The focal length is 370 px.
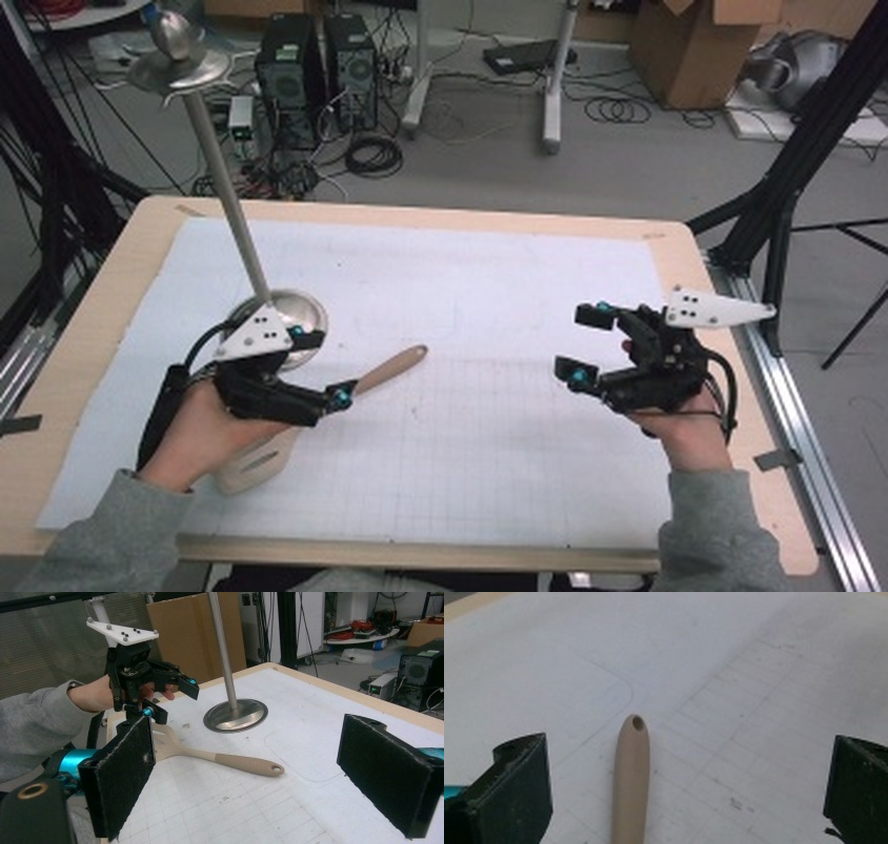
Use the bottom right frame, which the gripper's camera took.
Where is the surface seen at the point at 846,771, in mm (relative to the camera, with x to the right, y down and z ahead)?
(44, 13, 91)

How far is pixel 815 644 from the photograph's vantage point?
0.380 m

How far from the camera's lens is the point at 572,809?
0.224 metres

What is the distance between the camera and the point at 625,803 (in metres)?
0.215

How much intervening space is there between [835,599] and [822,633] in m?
0.089

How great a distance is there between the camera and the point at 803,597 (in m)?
0.453

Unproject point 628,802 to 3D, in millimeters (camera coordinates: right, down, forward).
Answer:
(-22, 50, 216)

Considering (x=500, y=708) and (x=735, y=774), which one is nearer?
(x=735, y=774)

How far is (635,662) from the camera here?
0.338m

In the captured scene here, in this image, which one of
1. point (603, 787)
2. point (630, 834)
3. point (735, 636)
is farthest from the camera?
point (735, 636)

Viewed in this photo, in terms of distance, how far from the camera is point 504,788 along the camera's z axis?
0.071 meters

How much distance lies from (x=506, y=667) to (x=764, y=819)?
248 mm

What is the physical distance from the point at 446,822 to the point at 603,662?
0.930ft

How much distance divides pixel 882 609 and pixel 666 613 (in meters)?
0.253

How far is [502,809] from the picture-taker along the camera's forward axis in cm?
7.0

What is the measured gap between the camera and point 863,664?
0.358m

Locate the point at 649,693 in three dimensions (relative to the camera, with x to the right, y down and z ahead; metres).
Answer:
(-0.014, -0.020, 0.307)

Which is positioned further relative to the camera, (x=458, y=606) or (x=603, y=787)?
(x=458, y=606)

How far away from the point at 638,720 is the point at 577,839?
0.306ft

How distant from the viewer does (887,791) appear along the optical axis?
77 mm

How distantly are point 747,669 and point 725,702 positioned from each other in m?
0.053

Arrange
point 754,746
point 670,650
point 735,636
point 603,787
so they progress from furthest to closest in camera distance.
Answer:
point 735,636, point 670,650, point 754,746, point 603,787

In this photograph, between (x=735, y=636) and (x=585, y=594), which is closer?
(x=735, y=636)
